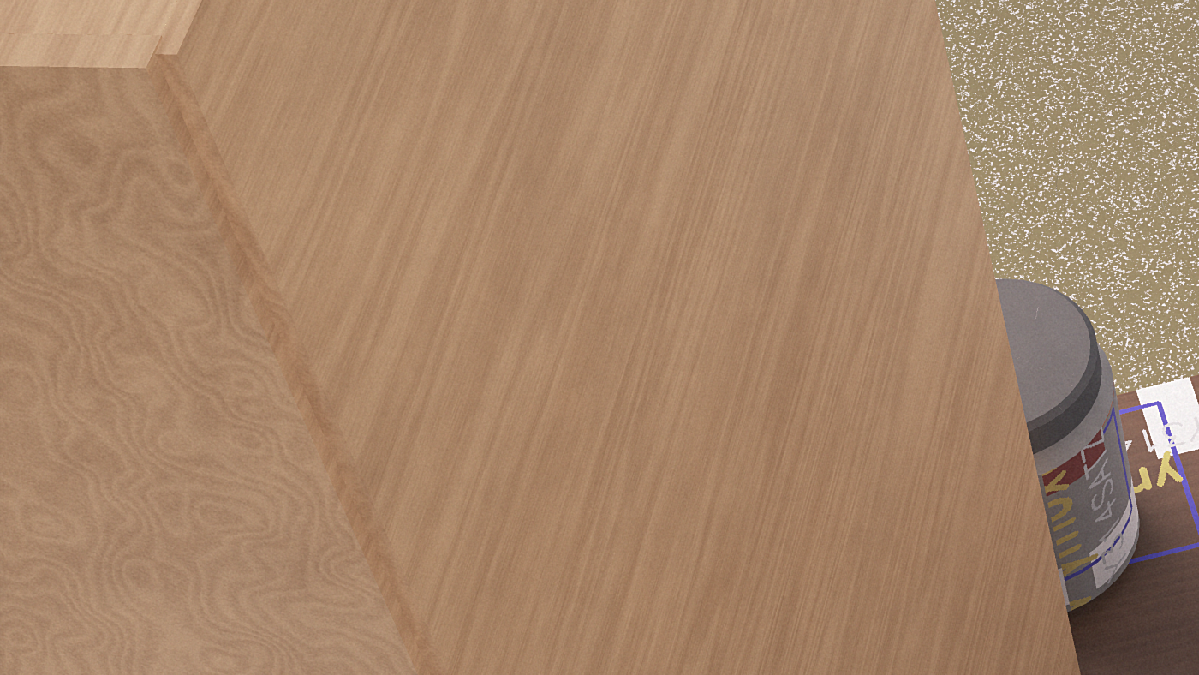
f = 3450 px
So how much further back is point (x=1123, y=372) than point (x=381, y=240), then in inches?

61.2 inches

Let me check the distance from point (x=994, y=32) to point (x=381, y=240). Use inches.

71.6 inches

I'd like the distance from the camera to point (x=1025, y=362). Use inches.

42.7 inches

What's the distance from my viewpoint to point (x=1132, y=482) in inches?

44.6 inches

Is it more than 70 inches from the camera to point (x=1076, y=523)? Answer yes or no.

no

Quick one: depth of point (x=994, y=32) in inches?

92.4 inches

